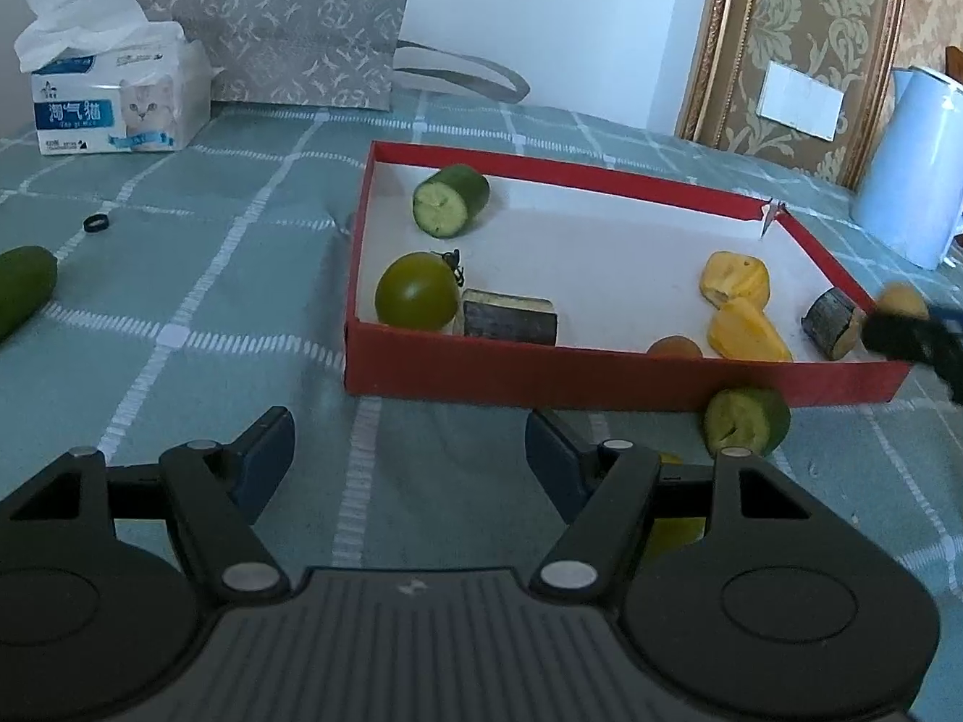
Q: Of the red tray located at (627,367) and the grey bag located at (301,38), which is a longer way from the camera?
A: grey bag
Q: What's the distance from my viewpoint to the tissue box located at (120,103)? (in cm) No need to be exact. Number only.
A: 34
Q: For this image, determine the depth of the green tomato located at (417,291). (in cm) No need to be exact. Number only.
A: 21
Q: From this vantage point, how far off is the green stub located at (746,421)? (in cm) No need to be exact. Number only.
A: 18
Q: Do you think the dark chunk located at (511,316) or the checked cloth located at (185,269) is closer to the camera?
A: dark chunk
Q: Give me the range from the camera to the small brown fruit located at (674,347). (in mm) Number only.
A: 207
